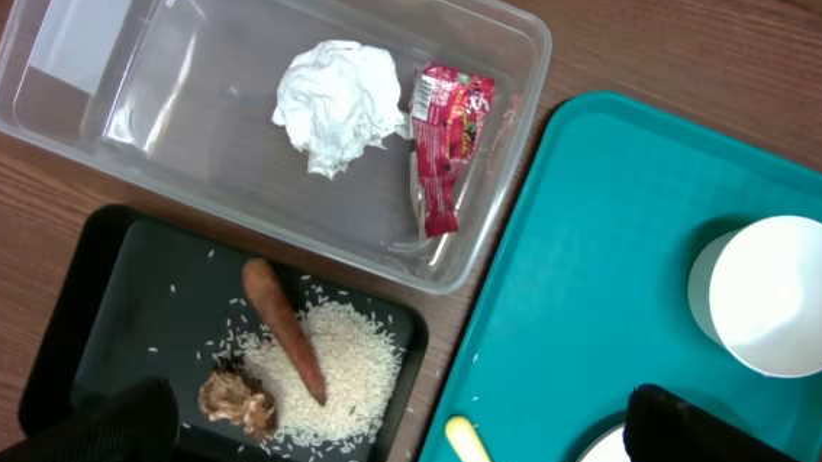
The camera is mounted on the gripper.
Counting only the direction the gripper points, the brown sausage at pixel (261, 283) is ahead of the jaw tips by 23.7 cm.
The remaining forward travel before the fingers are even with the black tray at pixel (122, 315) is 24.4 cm.
I need to move sideways to line up with the brown sausage at pixel (261, 283), and the move is 10.9 cm left.
